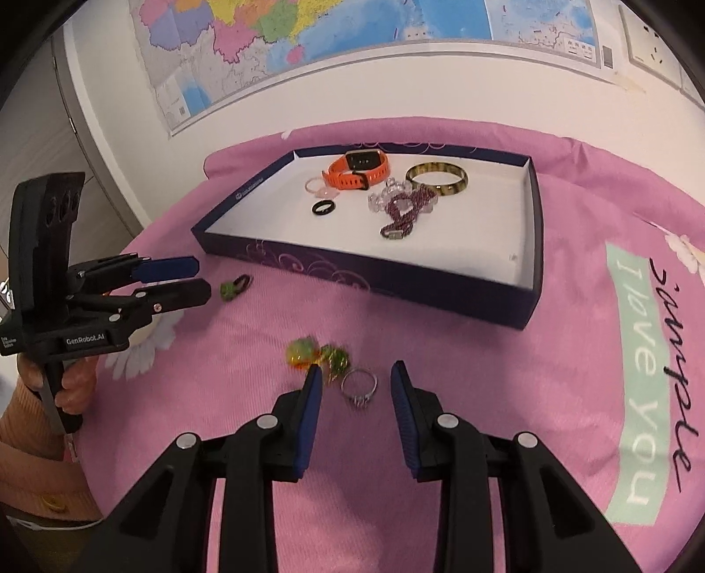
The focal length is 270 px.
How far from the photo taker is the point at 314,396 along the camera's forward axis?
9.8cm

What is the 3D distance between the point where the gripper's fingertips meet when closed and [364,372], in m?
0.007

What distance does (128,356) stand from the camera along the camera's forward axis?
0.185 metres

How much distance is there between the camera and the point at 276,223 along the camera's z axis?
0.827ft

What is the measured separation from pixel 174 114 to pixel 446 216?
0.730 meters

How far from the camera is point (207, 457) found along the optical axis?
6.3cm

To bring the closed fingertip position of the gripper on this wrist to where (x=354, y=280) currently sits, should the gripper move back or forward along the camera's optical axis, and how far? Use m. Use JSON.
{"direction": "forward", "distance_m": 0.037}

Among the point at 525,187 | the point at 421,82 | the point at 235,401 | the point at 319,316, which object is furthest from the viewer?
the point at 421,82

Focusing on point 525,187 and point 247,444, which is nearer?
point 247,444

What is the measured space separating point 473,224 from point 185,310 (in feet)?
0.817

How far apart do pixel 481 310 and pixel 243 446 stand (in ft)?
0.408

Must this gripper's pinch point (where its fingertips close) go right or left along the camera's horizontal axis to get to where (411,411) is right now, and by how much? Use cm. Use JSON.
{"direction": "right", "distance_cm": 1.8}

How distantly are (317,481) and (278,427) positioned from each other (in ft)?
0.174

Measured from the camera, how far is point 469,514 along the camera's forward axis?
4.2 centimetres

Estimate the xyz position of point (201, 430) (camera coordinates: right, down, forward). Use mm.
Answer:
(-90, 74, 129)

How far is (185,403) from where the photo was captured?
5.64 inches

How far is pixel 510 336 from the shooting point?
0.414ft

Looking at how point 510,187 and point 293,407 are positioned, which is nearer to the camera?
point 293,407

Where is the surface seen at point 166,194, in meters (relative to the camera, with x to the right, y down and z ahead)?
(-0.716, -0.424, 0.787)

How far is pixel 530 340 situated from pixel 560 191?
0.184 metres

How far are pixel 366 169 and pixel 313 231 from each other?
119 millimetres

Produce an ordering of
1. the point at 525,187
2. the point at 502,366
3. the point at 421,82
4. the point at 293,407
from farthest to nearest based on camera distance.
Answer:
1. the point at 421,82
2. the point at 525,187
3. the point at 502,366
4. the point at 293,407

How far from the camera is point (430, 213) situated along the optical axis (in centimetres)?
20.7

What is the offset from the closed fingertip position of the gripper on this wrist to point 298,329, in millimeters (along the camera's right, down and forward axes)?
(-35, -22, 34)

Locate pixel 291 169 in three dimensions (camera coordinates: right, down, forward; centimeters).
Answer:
(-8.5, -18.3, 32.5)

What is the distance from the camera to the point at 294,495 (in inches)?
3.94

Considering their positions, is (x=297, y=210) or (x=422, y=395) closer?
(x=422, y=395)
